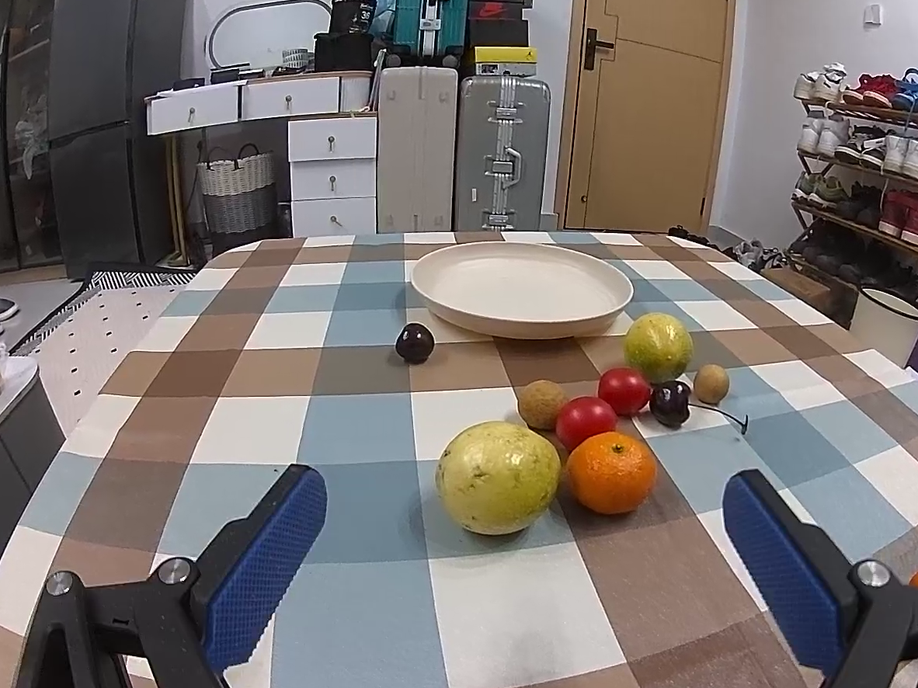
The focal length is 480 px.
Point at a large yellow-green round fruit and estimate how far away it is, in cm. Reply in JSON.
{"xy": [496, 476], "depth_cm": 20.4}
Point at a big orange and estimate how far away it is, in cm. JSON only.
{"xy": [613, 473], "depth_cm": 23.3}
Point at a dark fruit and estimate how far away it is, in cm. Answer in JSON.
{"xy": [414, 343], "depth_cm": 36.5}
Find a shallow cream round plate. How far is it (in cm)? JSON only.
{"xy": [505, 290], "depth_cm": 51.6}
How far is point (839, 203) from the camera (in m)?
1.687
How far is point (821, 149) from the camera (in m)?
1.669
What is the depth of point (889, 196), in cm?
139.1
